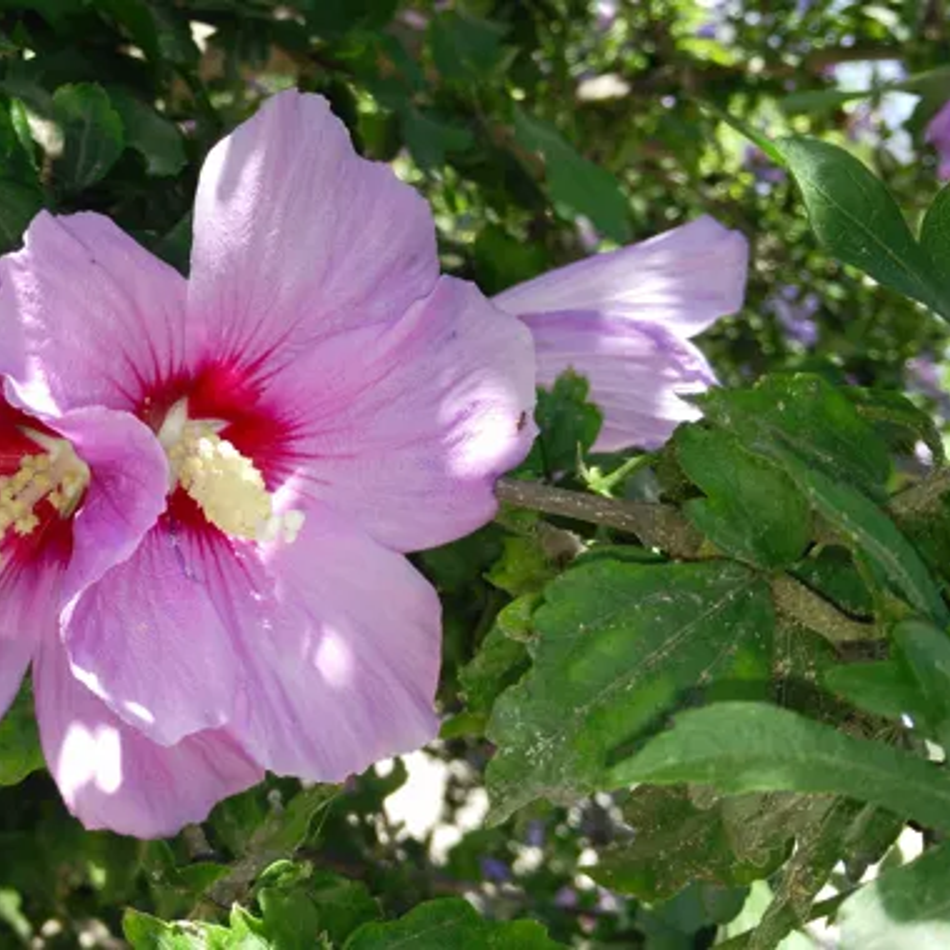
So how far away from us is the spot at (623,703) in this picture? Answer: 12.1 inches from the camera.
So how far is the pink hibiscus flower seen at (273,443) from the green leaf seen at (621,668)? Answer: Estimated: 2.6 inches.
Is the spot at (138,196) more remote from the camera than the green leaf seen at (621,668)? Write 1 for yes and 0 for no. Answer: 1
